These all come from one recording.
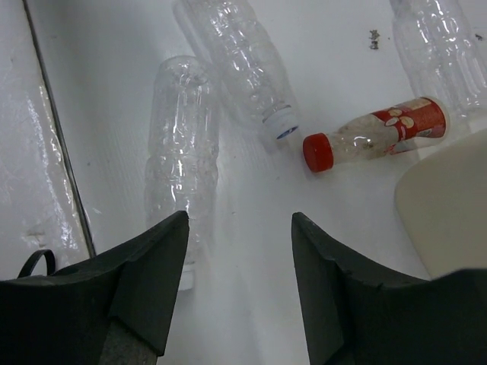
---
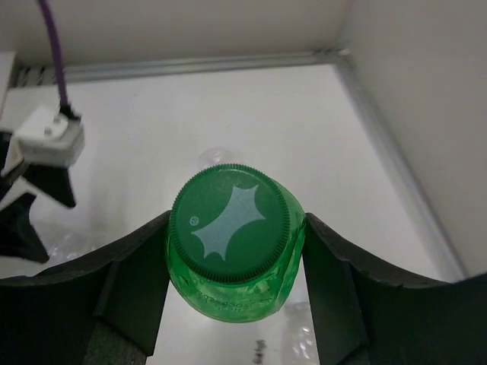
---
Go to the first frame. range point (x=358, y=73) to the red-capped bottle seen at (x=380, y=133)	11.1 cm.
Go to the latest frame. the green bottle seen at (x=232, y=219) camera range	11.6 cm.
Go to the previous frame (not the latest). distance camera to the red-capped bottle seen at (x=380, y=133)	30.2 cm.
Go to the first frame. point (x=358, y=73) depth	37.2 cm.
